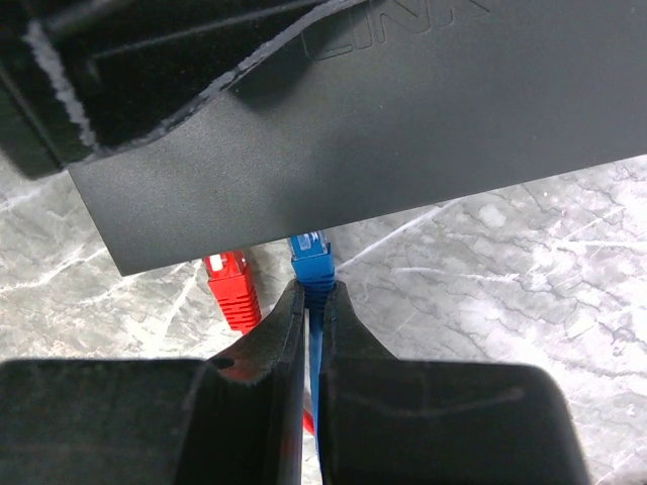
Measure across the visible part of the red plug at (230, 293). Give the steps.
True span ≈ 1.4 cm
Endpoints: (215, 297), (254, 289)
Span in pixels = √((254 − 215)² + (297 − 289)²) = 40 px
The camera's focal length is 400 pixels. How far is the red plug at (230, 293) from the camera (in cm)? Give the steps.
Depth = focal length × true span / span in pixels = 400 × 1.4 / 40 = 14.0 cm
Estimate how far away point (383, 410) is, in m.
0.031
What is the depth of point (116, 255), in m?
0.123
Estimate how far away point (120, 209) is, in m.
0.117
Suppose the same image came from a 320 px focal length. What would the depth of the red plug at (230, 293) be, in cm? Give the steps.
Depth = focal length × true span / span in pixels = 320 × 1.4 / 40 = 11.2 cm
